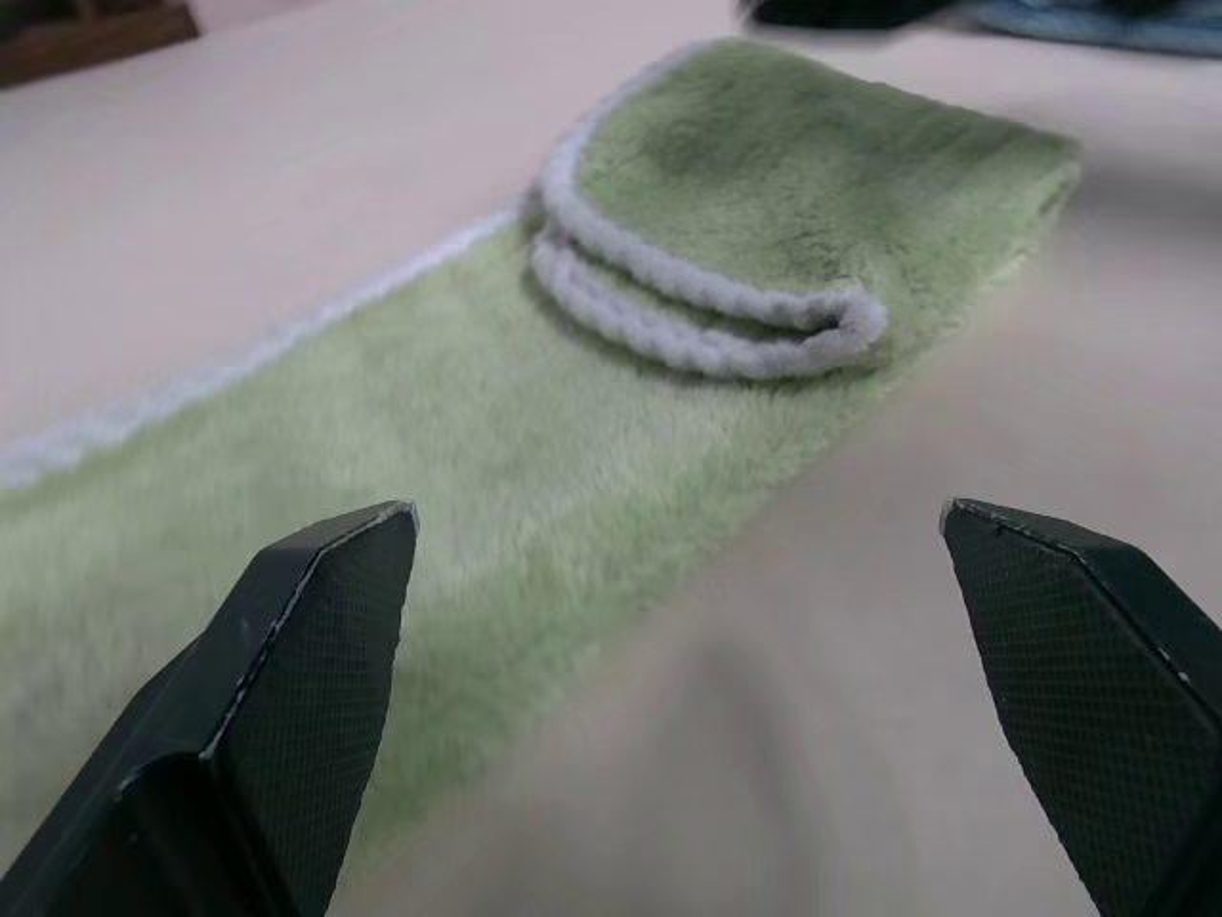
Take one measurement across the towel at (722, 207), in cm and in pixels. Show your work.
Real size ≈ 12.9 cm
Endpoints: (553, 154), (977, 288)
Size in pixels = √((977 - 553)² + (288 - 154)²) = 445 px
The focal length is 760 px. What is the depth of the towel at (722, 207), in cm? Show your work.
Distance = focal length · real size / size in pixels = 760 · 12.9 / 445 = 22.0 cm
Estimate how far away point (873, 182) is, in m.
0.211
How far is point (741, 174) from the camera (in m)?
0.219
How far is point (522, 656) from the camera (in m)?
0.131
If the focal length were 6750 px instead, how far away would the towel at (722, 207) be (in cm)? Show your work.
Distance = focal length · real size / size in pixels = 6750 · 12.9 / 445 = 195.7 cm
